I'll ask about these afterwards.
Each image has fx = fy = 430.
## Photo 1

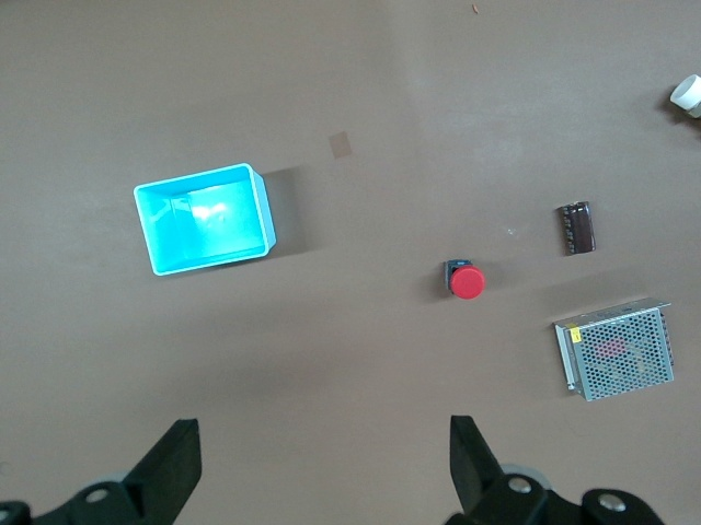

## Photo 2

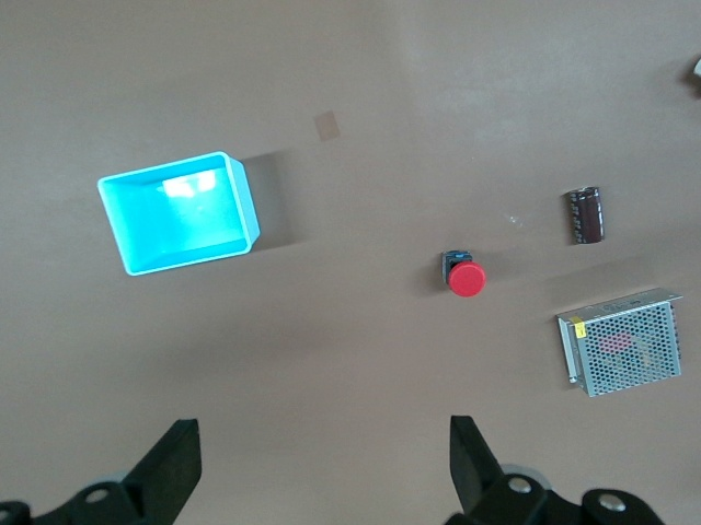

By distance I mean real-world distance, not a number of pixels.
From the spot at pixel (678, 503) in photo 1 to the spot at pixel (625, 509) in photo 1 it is 677mm.
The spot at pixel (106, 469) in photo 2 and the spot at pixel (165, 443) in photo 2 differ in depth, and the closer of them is the spot at pixel (165, 443) in photo 2.
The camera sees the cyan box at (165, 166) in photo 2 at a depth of 440mm.
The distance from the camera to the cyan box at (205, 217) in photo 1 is 562mm.
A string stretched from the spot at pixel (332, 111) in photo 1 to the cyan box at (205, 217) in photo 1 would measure 216mm.
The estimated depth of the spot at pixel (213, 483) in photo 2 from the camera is 602mm.
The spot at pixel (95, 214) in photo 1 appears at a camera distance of 570mm.
